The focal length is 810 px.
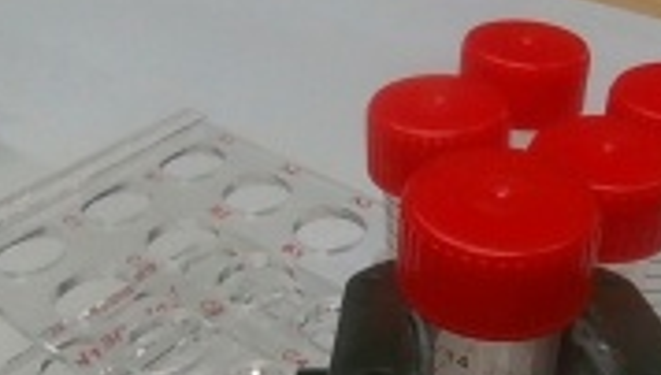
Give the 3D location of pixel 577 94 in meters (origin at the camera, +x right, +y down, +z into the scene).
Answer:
(0.034, -0.013, 0.111)

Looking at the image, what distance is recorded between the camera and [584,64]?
0.11m

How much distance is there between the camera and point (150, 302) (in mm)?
173

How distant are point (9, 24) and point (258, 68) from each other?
0.16 meters

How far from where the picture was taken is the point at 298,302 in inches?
6.60

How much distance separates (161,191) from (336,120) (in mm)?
177

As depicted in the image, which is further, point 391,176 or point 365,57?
point 365,57

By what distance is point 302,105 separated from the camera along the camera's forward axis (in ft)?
1.27

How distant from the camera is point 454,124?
0.305ft

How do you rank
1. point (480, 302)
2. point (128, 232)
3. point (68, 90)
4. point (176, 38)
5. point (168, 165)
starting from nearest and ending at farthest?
point (480, 302), point (128, 232), point (168, 165), point (68, 90), point (176, 38)

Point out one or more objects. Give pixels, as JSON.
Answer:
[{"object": "clear rack", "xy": [157, 302]}]

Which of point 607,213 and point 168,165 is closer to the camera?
point 607,213

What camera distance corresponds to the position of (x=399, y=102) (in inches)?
3.86

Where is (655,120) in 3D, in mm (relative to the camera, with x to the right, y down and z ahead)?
(38, -8, 93)

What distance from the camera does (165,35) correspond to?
1.508 ft

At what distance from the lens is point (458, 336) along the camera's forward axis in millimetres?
76

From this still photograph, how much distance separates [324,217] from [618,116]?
0.10 m
